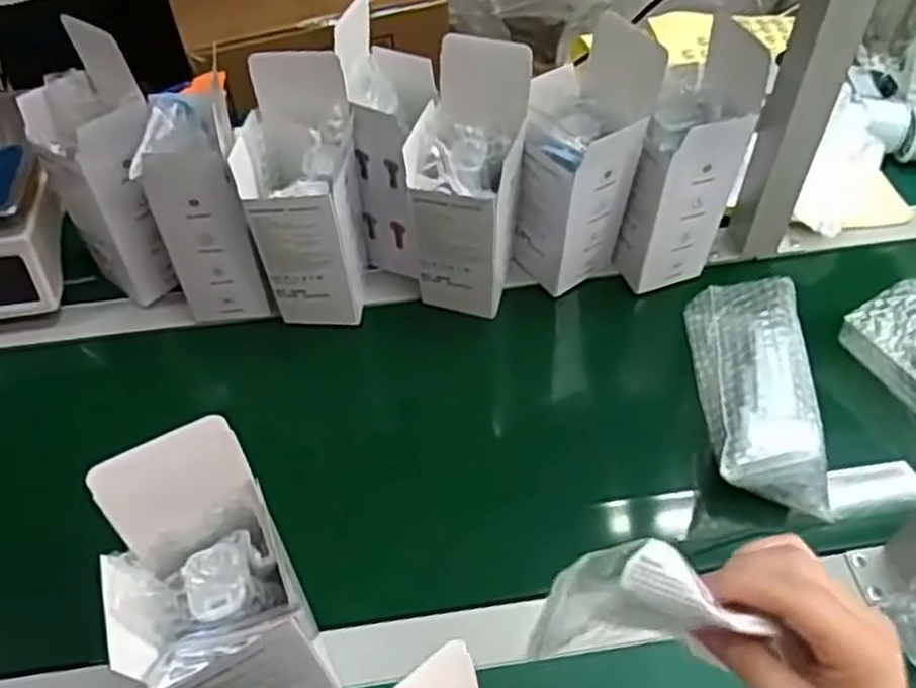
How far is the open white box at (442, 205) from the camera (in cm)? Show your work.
Endpoints: (476, 38), (444, 309)
Real size ≈ 23.1 cm
Size in pixels = √((476 - 444)² + (309 - 38)²) = 273 px
Focal length ≈ 790 px
Distance from the camera = focal length · real size / size in pixels = 790 · 23.1 / 273 = 66.8 cm
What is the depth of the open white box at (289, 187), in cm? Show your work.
Endpoints: (281, 52), (308, 324)
Real size ≈ 23.3 cm
Size in pixels = √((308 - 281)² + (324 - 52)²) = 273 px
Distance from the camera = focal length · real size / size in pixels = 790 · 23.3 / 273 = 67.4 cm
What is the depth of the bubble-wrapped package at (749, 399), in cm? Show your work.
Endpoints: (761, 278), (811, 516)
Real size ≈ 19.9 cm
Size in pixels = √((811 - 761)² + (516 - 278)²) = 243 px
Distance from the camera = focal length · real size / size in pixels = 790 · 19.9 / 243 = 64.7 cm
